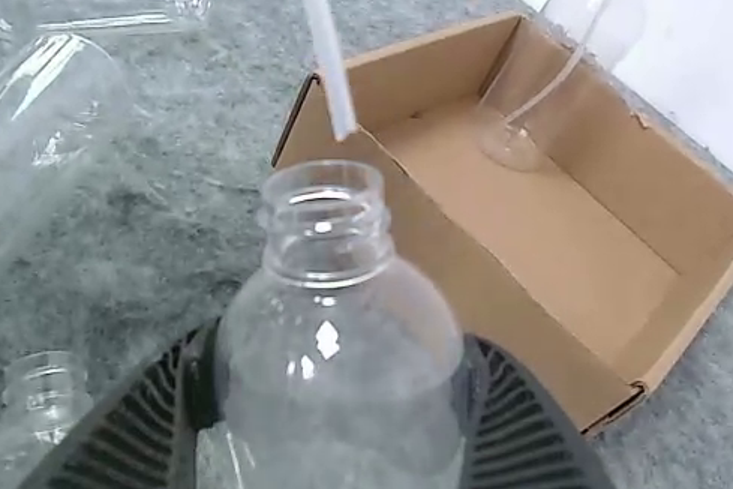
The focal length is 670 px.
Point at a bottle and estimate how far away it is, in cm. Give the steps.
Location: (341, 347)
Edge pixels: (218, 363), (459, 363)
Apparent span = 459 - 218 = 241 px
True span ≈ 4.1 cm
Depth = focal length × true span / apparent span = 670 × 4.1 / 241 = 11.4 cm
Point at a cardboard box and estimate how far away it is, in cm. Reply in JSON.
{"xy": [589, 264], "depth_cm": 31.9}
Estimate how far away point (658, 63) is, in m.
0.45
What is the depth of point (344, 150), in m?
0.25
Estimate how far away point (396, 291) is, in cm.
11.5
